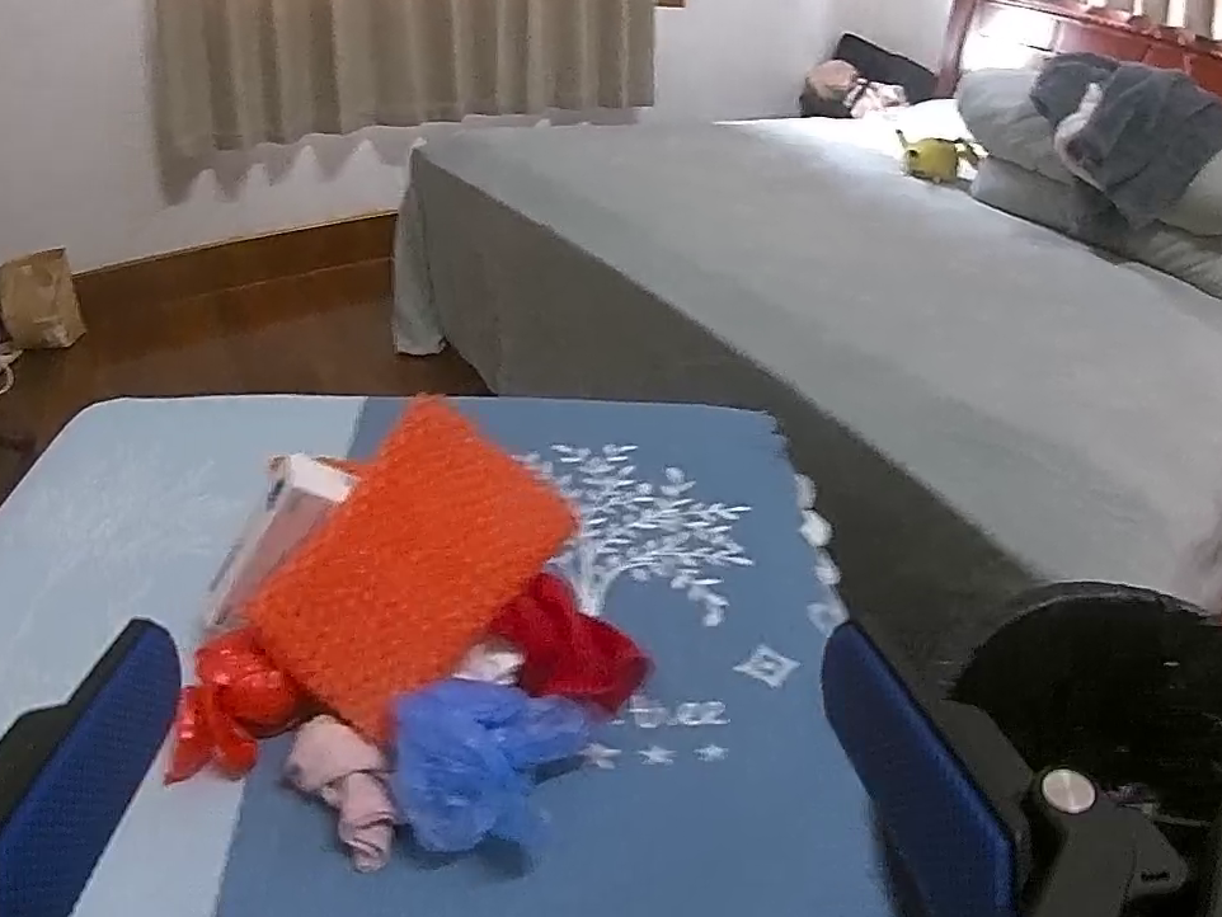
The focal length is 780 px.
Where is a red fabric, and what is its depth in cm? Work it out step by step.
Location: (587, 661)
Opposite edges: (508, 603), (623, 705)
Size in pixels = √((623 - 508)² + (705 - 603)²) = 154 px
Real size ≈ 7.4 cm
Depth = focal length · real size / size in pixels = 780 · 7.4 / 154 = 37.5 cm
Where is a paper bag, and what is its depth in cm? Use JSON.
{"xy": [37, 288], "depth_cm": 186.3}
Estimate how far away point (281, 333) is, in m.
2.02
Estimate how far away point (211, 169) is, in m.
2.04
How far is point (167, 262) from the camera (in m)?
2.10
